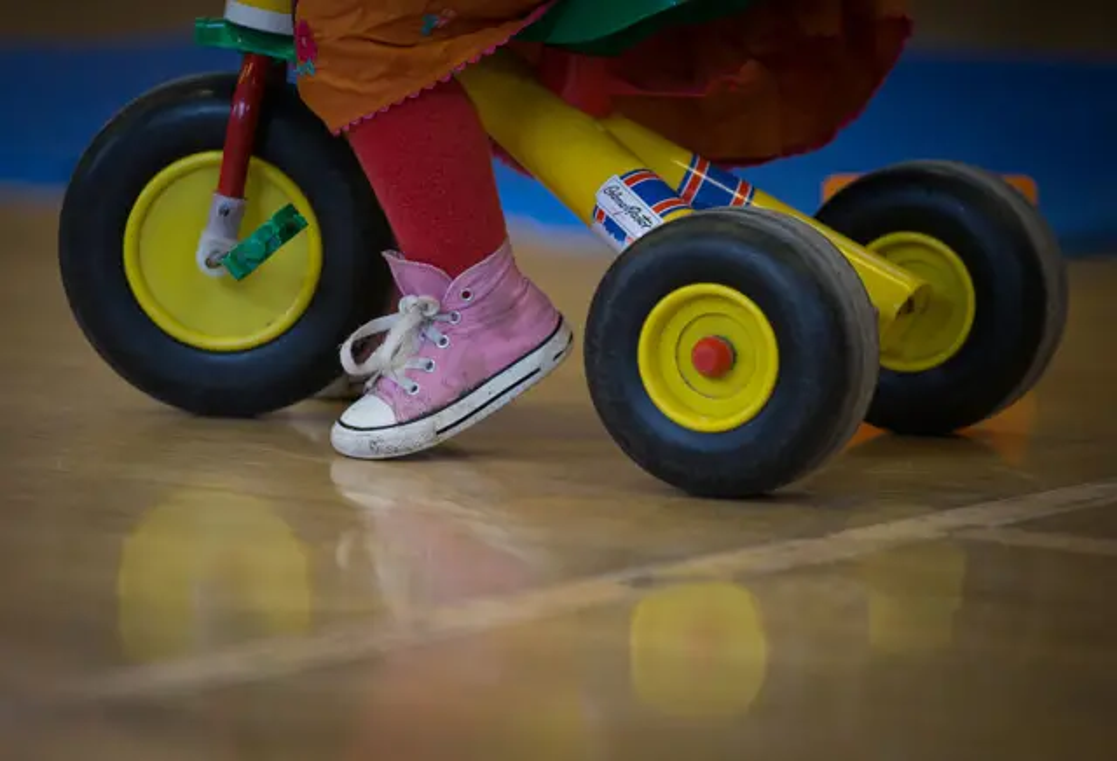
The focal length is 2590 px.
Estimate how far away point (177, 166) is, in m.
1.64
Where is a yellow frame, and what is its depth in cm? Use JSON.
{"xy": [627, 150], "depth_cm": 157.3}
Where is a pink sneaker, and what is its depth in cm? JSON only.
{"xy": [449, 356], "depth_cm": 152.4}
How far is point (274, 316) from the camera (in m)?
1.64
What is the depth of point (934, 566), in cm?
130.3
